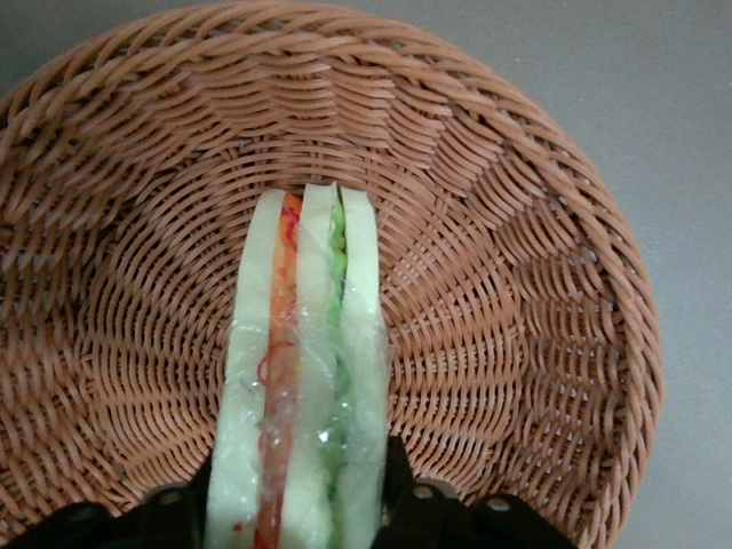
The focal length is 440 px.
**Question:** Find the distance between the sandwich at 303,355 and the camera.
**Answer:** 5.4 in.

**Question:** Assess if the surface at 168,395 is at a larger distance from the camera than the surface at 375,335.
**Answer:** Yep.

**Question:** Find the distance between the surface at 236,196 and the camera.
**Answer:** 7.7 in.

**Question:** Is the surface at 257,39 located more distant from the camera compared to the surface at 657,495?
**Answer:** Nope.

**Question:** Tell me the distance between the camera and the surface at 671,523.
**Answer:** 9.8 in.

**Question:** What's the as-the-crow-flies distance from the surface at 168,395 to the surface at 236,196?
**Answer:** 4.1 in.

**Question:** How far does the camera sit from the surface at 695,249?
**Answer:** 8.5 in.

